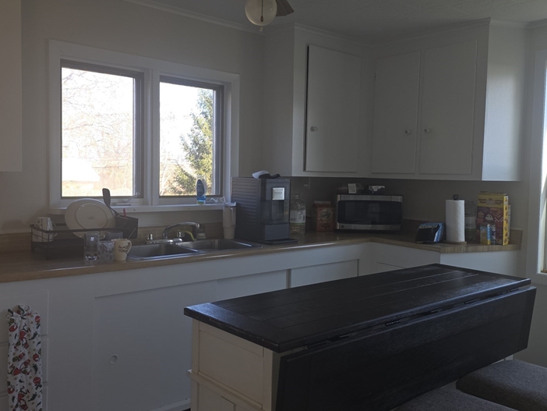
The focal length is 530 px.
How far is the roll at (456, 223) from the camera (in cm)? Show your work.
Opposite edges: (455, 198), (455, 243)
True span ≈ 30.6 cm
Span in pixels = 243 - 198 = 45 px
Distance from the camera = focal length · true span / span in pixels = 530 · 30.6 / 45 = 360.4 cm
